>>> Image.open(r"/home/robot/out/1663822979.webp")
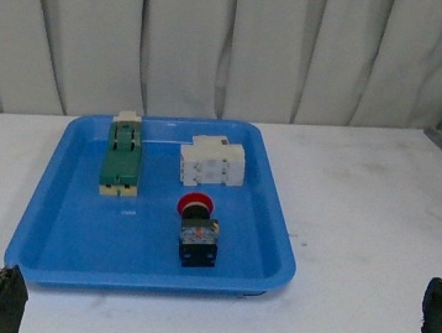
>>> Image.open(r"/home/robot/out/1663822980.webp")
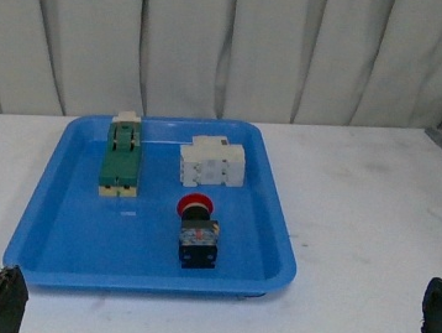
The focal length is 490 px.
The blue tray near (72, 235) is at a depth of fifty centimetres.
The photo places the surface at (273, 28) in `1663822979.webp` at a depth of sixty-seven centimetres.
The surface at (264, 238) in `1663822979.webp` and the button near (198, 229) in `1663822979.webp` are seven centimetres apart.
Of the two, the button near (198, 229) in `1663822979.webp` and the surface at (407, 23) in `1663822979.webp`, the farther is the surface at (407, 23) in `1663822979.webp`.
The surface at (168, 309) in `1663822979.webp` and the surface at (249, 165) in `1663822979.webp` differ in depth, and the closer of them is the surface at (168, 309) in `1663822979.webp`.
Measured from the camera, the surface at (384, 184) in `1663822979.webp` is sixty-four centimetres away.
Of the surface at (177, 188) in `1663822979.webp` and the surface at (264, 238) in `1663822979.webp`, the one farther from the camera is the surface at (177, 188) in `1663822979.webp`.
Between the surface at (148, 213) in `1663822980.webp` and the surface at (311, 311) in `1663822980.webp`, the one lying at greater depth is the surface at (148, 213) in `1663822980.webp`.
